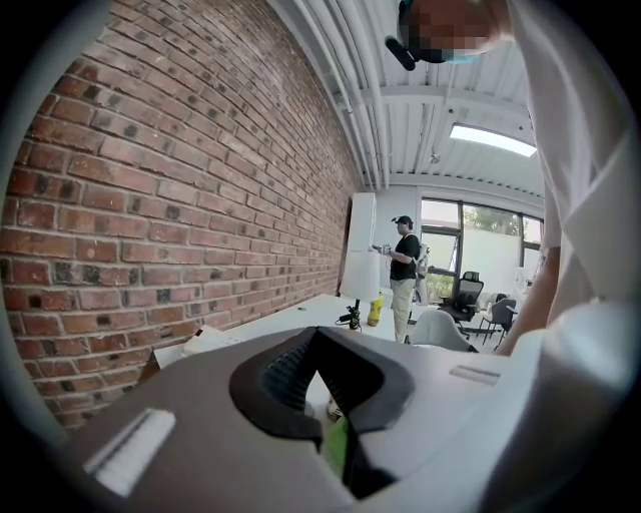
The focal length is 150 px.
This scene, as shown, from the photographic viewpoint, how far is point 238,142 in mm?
453

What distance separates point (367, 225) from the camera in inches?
69.89

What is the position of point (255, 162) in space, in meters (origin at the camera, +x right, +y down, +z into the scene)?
(-0.264, -0.384, 0.547)

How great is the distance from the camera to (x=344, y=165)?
62.78 inches

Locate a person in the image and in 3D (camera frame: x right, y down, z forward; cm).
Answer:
[407, 266], at (91.1, 11.7, 143.5)

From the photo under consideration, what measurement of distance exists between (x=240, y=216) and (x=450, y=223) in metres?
3.986

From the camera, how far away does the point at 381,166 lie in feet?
7.829

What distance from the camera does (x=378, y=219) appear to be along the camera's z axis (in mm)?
3001

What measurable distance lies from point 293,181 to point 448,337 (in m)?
1.421

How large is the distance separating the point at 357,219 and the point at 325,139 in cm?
100.2

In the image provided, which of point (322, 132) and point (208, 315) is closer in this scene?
point (208, 315)

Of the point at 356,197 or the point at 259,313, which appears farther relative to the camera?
the point at 356,197

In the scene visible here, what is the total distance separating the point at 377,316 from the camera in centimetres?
76.4

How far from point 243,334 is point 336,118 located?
6.287ft

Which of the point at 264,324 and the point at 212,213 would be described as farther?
the point at 264,324

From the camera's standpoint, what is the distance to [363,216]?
180.2 cm

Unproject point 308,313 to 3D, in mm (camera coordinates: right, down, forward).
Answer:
(-60, 347, 862)

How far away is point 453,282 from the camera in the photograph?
2743 mm
